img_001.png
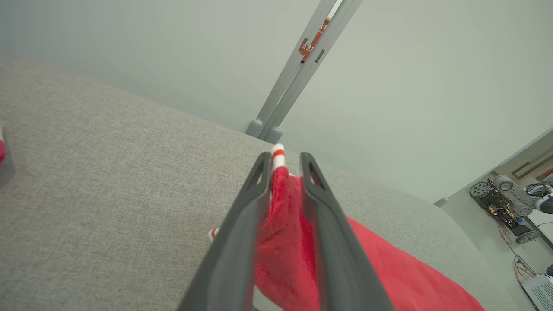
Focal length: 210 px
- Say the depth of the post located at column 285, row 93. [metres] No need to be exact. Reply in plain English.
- The camera is 0.60 metres from the post located at column 285, row 93.
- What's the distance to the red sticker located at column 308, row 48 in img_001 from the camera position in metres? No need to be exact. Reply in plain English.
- 0.53 metres from the camera.
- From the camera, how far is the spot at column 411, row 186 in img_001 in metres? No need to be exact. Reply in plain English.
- About 0.93 metres from the camera.
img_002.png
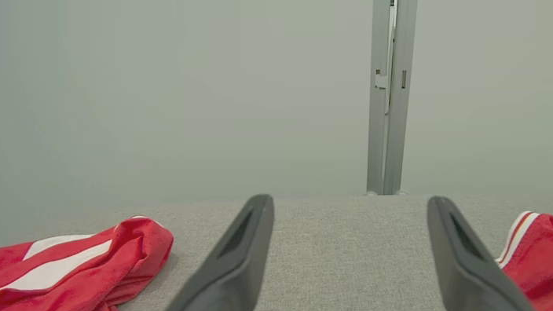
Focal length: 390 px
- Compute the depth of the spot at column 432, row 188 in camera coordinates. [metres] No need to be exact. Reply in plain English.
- Somewhere near 0.82 metres.
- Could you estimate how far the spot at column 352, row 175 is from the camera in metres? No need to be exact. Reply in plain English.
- The spot at column 352, row 175 sits about 0.83 metres away.
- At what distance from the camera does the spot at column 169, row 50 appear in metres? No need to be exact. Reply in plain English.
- Roughly 0.77 metres from the viewpoint.
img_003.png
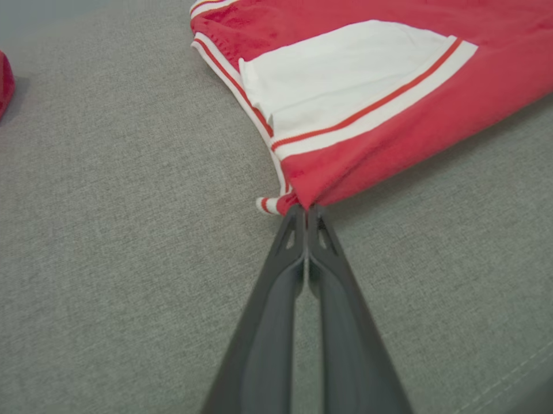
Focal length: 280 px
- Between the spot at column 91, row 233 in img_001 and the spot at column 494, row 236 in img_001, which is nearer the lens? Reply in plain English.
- Going with the spot at column 91, row 233 in img_001.
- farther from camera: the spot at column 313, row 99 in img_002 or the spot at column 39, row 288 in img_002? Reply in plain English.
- The spot at column 313, row 99 in img_002, it's more distant.
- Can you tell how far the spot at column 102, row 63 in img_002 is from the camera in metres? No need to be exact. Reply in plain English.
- Roughly 0.79 metres from the viewpoint.
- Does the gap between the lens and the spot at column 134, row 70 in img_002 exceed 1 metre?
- no
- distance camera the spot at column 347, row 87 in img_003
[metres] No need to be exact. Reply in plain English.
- The spot at column 347, row 87 in img_003 sits about 0.18 metres away.
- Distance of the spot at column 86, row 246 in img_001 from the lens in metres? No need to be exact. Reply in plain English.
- Estimated at 0.15 metres.
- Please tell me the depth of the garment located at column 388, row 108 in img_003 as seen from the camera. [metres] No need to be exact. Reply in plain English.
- The garment located at column 388, row 108 in img_003 sits about 0.15 metres away.
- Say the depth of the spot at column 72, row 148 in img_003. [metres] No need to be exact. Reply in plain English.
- Approximately 0.19 metres.
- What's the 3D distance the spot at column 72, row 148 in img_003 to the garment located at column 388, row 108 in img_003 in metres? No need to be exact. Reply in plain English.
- 0.20 metres or so.
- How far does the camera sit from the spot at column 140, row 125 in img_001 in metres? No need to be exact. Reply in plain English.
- It's about 0.26 metres away.
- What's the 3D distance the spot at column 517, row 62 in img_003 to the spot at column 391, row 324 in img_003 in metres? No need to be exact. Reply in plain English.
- It comes to 0.18 metres.
